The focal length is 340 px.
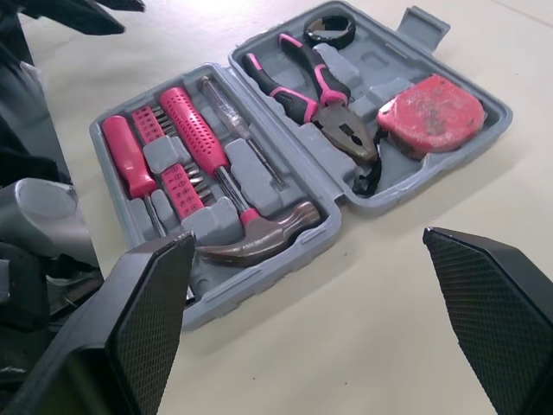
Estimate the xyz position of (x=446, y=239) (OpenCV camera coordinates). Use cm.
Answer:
(4.3, 0.9, 8.8)

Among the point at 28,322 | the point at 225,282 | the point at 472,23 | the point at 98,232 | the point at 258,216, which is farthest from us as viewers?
the point at 472,23

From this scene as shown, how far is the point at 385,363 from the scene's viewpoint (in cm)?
16.9

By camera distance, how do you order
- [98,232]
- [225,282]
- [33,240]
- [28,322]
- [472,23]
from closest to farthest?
[225,282]
[98,232]
[28,322]
[472,23]
[33,240]

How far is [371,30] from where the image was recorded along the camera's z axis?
28.6cm

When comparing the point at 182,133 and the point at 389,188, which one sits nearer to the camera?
the point at 389,188

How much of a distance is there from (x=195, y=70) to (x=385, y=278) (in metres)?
0.227

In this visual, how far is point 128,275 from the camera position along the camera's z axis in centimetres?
7.0

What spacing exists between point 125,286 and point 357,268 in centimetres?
15.2

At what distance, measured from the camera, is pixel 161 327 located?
7.5cm

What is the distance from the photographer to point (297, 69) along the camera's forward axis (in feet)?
0.944

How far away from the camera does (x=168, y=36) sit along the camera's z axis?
367 mm

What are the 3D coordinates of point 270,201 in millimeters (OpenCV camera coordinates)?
(-6, -2, 213)

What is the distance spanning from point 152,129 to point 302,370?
8.10 inches

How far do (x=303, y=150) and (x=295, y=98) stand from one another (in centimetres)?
4.8

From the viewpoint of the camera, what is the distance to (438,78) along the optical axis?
0.238 metres

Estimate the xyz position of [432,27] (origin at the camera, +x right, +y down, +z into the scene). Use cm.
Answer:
(11.1, -13.0, 24.9)

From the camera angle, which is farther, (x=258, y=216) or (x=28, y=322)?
(x=28, y=322)

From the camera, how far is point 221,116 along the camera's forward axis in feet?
0.870

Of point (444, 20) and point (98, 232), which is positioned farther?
point (444, 20)

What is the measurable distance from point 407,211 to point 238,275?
0.110 meters

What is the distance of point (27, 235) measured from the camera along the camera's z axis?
34.2cm

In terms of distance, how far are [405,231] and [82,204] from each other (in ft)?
0.775
